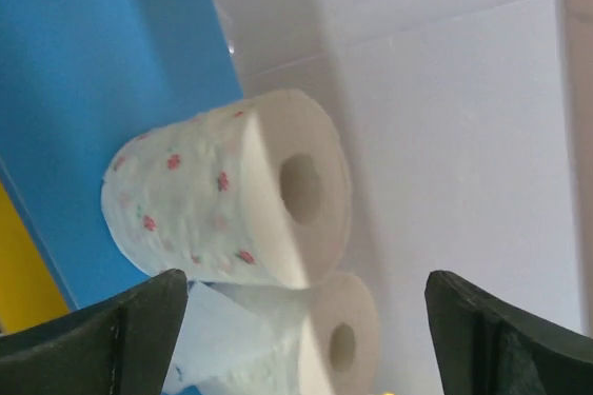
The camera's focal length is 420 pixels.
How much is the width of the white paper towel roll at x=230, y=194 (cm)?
Approx. 9.6cm.

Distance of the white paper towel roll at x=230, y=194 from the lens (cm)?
Approx. 19.7cm.

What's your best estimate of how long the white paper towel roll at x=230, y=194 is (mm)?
Approx. 150mm.

